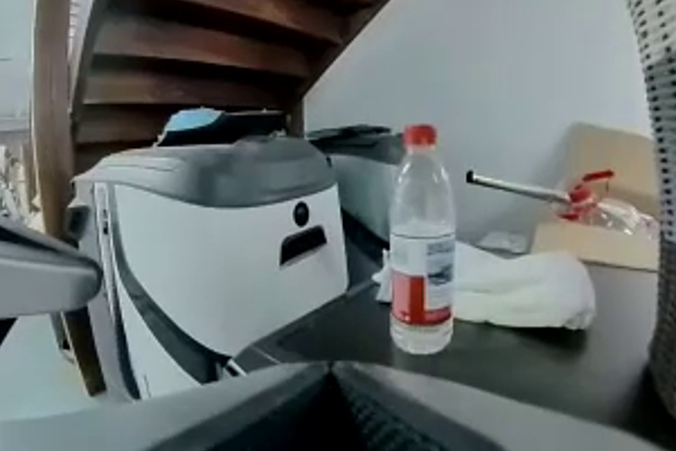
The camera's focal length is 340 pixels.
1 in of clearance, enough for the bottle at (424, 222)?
No

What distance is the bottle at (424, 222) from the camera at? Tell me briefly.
It's 11.9 in away.

